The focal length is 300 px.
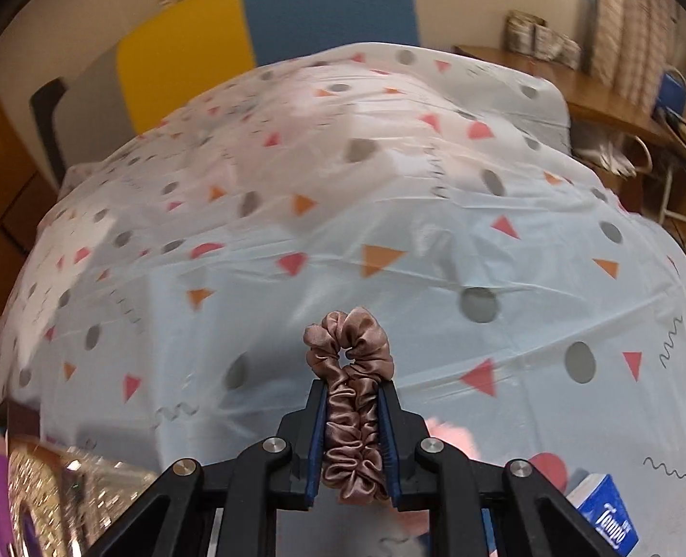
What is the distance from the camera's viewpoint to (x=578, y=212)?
0.768ft

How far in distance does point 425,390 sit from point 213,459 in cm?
14.8

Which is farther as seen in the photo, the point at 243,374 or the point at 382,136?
the point at 382,136

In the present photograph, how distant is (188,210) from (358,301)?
286 mm

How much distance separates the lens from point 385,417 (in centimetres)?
8.4

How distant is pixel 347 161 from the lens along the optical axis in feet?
0.805

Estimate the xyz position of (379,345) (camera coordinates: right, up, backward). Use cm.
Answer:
(1.4, -2.6, -11.3)

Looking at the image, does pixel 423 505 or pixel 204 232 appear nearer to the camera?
pixel 423 505

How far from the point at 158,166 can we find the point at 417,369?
561 mm

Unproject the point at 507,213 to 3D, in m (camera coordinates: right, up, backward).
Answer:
(0.148, 0.062, -0.236)

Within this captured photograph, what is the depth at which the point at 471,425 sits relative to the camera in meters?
0.150

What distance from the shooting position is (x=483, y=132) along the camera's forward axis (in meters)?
0.277

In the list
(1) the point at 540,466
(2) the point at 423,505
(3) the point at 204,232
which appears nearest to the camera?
(2) the point at 423,505

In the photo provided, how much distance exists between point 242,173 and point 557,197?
365 mm

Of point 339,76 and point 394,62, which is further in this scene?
point 394,62

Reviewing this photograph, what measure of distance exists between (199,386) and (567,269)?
308mm

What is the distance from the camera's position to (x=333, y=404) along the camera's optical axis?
0.100m

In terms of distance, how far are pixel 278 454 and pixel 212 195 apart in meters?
0.360

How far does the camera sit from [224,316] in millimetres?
218

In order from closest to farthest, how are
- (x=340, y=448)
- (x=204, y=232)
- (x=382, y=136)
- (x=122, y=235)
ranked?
(x=340, y=448)
(x=382, y=136)
(x=204, y=232)
(x=122, y=235)

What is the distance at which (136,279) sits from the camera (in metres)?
0.260

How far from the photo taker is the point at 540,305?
0.184 m

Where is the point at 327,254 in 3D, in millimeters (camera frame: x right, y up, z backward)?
(-11, 17, -207)
